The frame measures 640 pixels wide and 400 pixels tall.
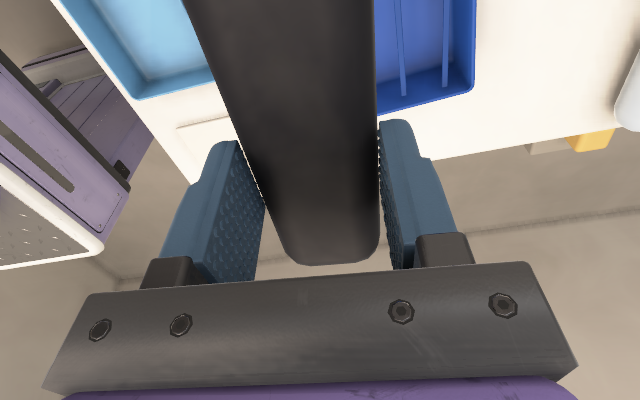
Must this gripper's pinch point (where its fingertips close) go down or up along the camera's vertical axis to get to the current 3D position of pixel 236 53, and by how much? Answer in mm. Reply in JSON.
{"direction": "up", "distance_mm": 26}

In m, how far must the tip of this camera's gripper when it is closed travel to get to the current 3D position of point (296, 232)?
0.030

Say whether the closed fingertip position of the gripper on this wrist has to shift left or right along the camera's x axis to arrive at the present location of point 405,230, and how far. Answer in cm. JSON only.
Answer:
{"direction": "right", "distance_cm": 2.3}

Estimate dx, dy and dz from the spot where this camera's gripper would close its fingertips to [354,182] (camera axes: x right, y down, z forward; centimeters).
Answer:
(1.5, 0.6, -1.0)

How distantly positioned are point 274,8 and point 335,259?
110 mm

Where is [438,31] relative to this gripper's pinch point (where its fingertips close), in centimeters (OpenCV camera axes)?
(15.4, -20.4, 29.3)

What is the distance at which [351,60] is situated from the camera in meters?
0.089

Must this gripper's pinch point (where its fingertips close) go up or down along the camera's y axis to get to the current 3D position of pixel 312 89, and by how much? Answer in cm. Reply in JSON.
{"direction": "up", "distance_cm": 1.9}

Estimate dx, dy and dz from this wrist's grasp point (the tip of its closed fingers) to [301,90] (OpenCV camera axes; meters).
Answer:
(-0.003, -0.019, -0.038)

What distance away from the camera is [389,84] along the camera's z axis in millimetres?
464

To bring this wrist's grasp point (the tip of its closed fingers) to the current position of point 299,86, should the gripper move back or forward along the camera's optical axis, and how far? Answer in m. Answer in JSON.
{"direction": "back", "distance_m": 0.038}

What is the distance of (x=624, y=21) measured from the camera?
418 mm

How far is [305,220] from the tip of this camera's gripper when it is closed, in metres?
0.022

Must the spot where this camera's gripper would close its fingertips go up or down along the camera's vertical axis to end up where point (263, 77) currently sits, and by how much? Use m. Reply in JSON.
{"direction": "up", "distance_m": 0.021}

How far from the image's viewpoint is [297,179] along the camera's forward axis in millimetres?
119

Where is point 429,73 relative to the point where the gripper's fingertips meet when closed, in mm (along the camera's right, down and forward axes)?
(151, -160, 320)

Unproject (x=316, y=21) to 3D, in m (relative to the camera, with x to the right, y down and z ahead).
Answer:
(-0.001, -0.043, 0.080)

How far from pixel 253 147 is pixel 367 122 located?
3.8cm

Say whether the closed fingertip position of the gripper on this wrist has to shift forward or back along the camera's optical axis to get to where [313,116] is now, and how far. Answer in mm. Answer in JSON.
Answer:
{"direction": "back", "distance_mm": 31}

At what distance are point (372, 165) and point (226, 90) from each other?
56mm
